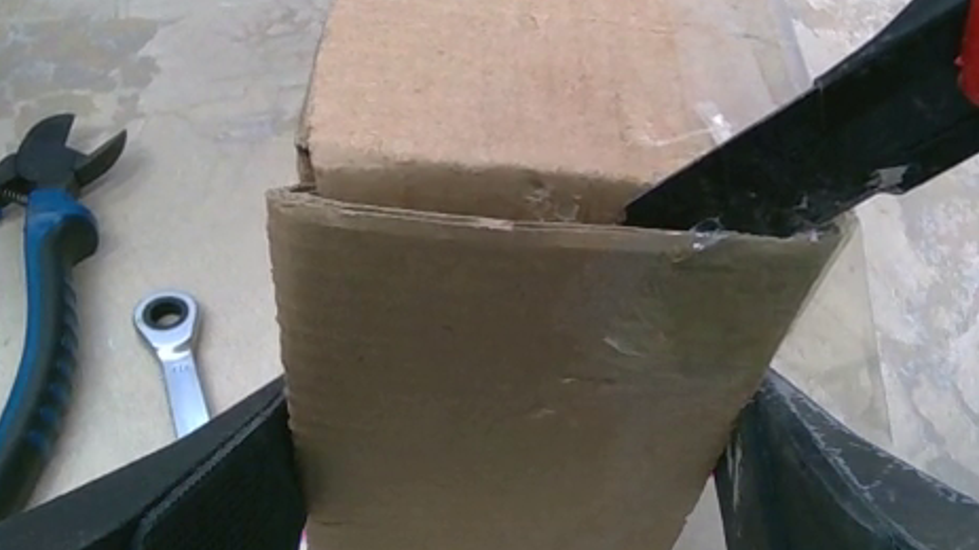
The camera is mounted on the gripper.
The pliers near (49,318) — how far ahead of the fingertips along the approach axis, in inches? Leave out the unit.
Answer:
2.9
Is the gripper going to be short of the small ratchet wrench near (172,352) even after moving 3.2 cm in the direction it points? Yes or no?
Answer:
yes
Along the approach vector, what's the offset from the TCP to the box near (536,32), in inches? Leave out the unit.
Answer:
0.4
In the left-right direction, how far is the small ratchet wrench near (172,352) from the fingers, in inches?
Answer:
4.5 to the left
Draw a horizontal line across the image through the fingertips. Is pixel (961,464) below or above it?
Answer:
below
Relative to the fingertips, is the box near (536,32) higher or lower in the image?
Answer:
higher
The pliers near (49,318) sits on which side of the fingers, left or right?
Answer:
left
